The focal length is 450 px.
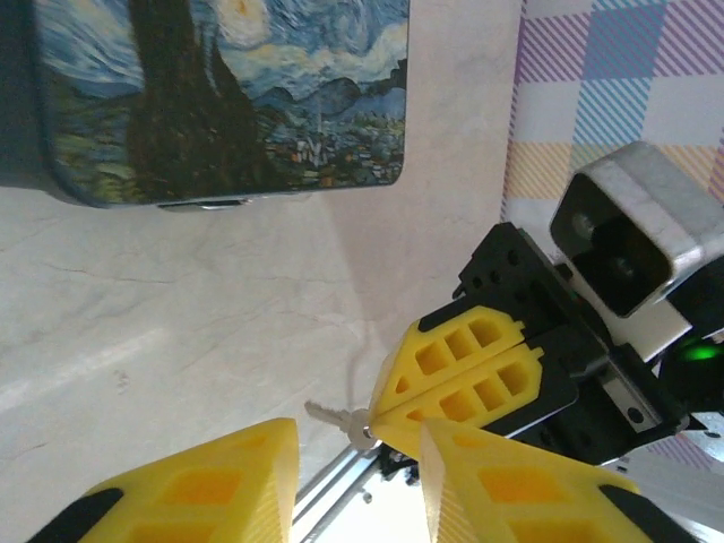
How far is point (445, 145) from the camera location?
0.466 meters

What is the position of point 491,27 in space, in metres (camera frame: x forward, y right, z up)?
(0.514, 0.159, 0.287)

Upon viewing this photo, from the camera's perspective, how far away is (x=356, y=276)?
1.217ft

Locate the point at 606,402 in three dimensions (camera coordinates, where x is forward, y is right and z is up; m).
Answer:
(0.178, 0.102, -0.052)

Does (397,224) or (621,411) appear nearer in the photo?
(621,411)

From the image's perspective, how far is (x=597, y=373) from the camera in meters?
0.169

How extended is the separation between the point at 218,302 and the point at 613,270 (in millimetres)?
197

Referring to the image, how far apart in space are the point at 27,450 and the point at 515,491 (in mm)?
200

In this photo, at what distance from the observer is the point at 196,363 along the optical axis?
0.247 m

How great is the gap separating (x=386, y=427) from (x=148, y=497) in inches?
4.12

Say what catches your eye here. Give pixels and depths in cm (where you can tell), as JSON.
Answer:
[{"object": "key", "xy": [341, 422]}, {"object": "swirly painted lid", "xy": [226, 91], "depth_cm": 13.9}]

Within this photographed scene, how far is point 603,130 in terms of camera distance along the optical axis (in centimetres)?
63.7

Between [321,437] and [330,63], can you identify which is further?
[321,437]

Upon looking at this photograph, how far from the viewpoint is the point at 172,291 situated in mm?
226

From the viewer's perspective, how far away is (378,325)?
1.372 ft

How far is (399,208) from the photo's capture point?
16.17 inches

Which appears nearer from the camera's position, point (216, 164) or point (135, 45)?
point (135, 45)

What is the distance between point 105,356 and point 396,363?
0.446 feet
